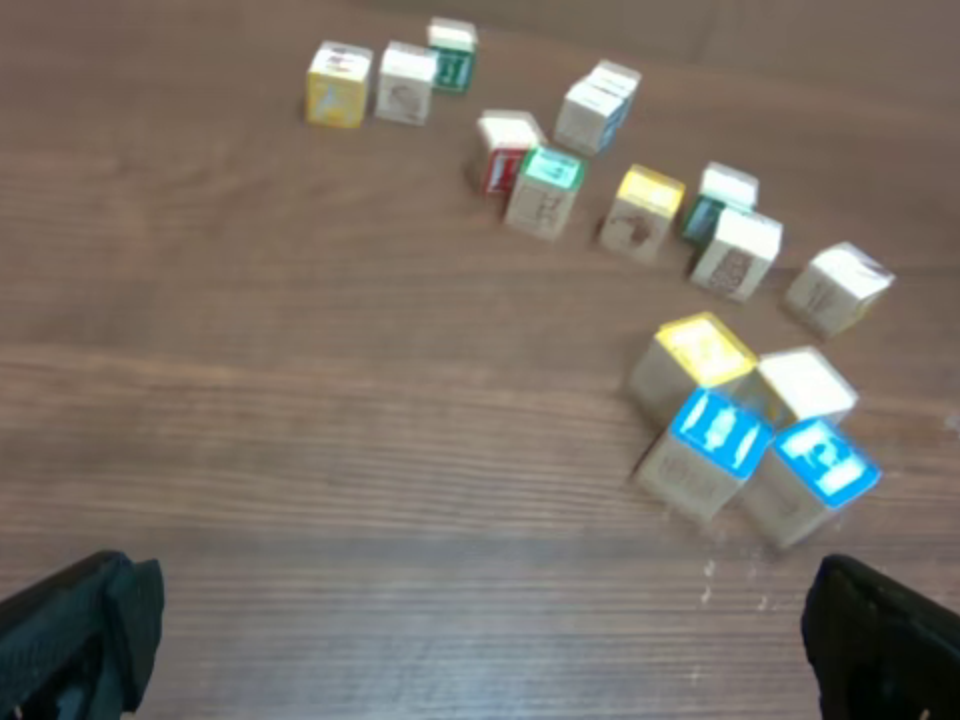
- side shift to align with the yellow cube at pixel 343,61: Left by 6.5 centimetres.
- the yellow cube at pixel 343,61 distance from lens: 35.8 centimetres.
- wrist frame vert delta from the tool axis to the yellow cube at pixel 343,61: Up by 6.5 centimetres.
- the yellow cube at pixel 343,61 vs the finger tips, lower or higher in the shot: Higher.
